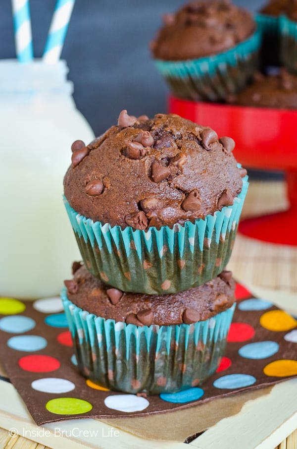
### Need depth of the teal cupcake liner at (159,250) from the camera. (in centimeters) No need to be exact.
Around 35 centimeters.

